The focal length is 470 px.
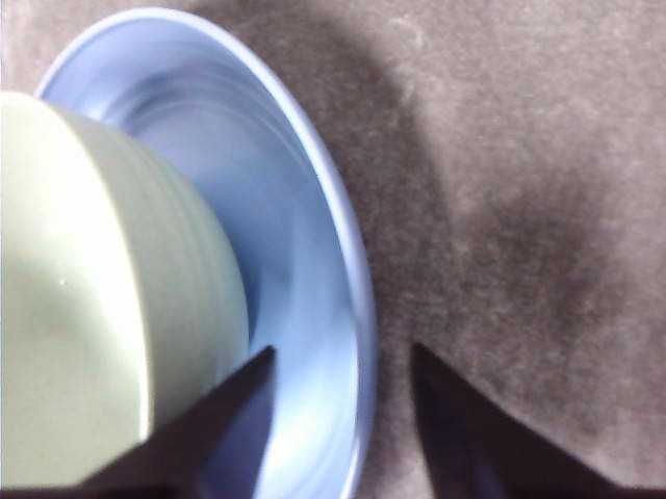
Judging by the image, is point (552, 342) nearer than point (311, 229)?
Yes

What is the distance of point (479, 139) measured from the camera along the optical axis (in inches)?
4.79

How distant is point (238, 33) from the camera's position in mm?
170

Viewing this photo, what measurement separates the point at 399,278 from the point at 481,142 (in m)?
0.04

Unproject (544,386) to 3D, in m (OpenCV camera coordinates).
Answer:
(0.050, 0.034, 0.116)

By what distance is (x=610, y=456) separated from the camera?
10.9cm

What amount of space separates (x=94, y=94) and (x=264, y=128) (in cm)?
8.2

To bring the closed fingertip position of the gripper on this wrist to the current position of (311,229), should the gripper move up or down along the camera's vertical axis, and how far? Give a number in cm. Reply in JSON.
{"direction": "up", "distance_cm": 3.6}

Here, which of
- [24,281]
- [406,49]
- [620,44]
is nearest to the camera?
[620,44]

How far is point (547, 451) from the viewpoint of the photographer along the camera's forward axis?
0.07 m

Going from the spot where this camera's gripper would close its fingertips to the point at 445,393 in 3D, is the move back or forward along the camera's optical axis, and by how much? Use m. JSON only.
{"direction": "back", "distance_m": 0.030}

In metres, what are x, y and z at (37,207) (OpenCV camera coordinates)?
(-0.100, -0.013, 0.155)

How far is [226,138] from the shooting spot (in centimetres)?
16.4

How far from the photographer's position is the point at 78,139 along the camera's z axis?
110 mm

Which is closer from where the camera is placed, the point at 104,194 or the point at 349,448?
the point at 104,194

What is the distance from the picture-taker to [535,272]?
0.380 ft

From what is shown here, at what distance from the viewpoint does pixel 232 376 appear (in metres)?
0.10

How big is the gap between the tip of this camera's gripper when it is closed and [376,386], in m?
0.02

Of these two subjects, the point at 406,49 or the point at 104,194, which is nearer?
the point at 104,194

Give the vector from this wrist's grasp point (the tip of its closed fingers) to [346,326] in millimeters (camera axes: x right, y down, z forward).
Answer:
(0, -6, 18)

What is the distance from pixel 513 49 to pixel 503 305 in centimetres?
6.4

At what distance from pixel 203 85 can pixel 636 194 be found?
13.4cm

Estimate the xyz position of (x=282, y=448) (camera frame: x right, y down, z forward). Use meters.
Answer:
(-0.020, 0.067, 0.157)

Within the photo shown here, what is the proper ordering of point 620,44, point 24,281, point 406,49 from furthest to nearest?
point 24,281
point 406,49
point 620,44

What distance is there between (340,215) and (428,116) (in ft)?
0.12

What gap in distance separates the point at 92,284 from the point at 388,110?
4.58 inches

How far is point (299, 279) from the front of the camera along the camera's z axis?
15.0cm
